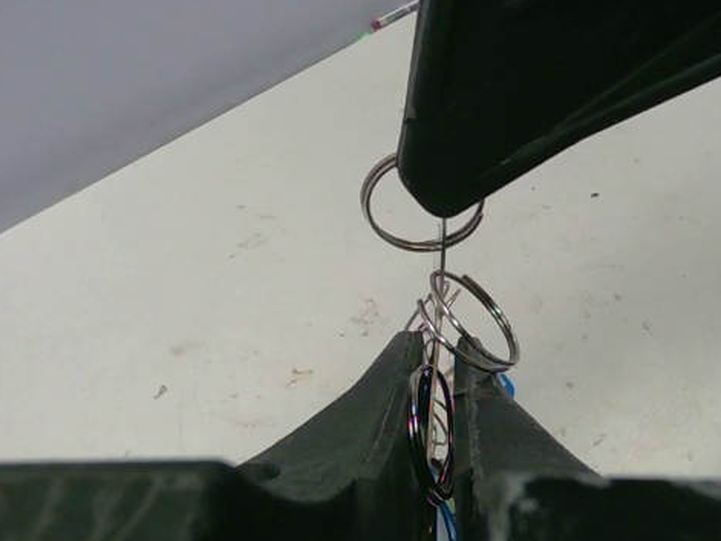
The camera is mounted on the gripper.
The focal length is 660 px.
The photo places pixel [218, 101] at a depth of 82.3 centimetres.
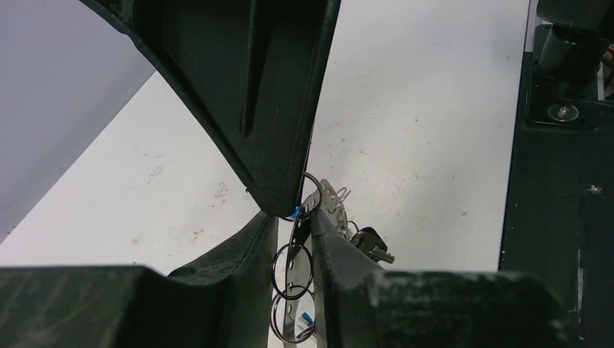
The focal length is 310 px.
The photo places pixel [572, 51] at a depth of 36.6 centimetres.
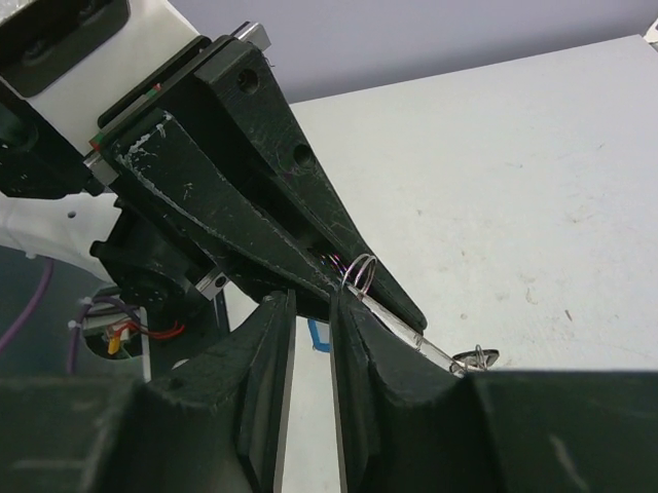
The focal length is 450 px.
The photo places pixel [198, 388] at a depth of 6.9 centimetres.
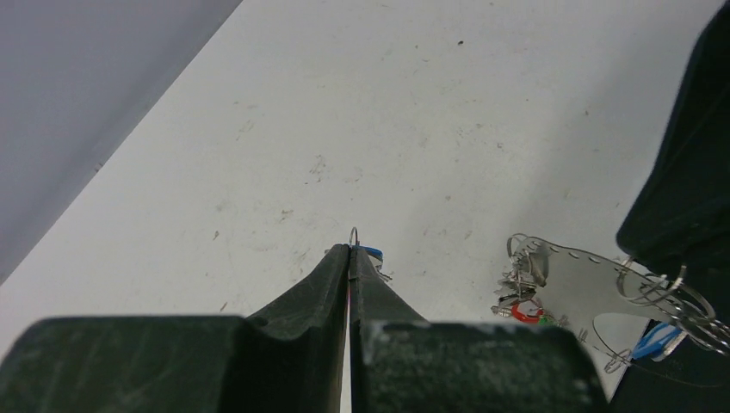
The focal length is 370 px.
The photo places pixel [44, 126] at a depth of 54.3 centimetres.
